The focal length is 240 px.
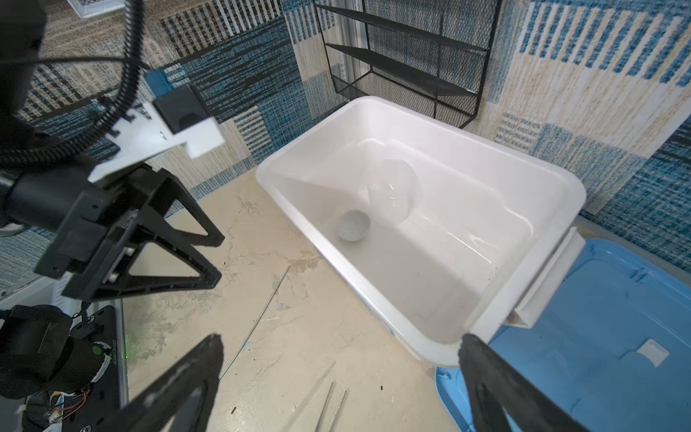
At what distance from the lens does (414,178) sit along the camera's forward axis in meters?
0.429

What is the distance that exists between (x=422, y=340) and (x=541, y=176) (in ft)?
0.721

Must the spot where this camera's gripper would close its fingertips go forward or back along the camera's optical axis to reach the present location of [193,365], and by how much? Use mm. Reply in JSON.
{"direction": "back", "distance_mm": 17}

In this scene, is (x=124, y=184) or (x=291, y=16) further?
(x=291, y=16)

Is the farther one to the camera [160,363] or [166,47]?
[166,47]

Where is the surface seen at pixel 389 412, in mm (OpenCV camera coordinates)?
(58, 229, 299)

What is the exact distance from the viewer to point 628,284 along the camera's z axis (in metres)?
0.329

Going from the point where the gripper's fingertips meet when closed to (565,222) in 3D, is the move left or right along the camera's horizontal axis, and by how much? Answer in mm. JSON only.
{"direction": "right", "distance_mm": 204}

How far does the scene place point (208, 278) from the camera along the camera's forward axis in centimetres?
20.6

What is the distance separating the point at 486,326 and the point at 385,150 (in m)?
0.323

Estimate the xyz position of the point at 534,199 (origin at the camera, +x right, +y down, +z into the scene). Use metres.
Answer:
(0.226, -0.015, 0.286)

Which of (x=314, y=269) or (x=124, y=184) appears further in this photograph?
(x=314, y=269)

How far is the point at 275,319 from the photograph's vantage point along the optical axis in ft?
1.285

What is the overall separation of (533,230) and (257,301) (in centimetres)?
41.8

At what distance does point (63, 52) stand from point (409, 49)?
640 millimetres

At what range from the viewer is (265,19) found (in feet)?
1.798

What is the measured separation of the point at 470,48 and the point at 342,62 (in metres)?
0.418

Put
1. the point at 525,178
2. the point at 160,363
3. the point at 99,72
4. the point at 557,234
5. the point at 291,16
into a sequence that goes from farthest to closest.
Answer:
the point at 291,16, the point at 99,72, the point at 160,363, the point at 525,178, the point at 557,234

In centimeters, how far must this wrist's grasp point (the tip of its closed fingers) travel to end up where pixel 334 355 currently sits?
28.8

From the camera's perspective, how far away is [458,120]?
49.3 centimetres

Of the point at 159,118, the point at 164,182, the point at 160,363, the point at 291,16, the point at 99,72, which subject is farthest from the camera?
the point at 291,16

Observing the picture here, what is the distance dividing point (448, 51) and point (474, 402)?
54.6 cm

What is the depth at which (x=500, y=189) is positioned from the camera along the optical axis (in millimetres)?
316

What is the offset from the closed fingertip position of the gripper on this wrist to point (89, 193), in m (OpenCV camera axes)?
(-0.156, -0.062, 0.056)

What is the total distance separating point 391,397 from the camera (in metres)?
0.307

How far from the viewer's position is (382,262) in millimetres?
410

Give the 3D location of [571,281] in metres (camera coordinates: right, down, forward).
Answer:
(0.325, 0.091, 0.343)
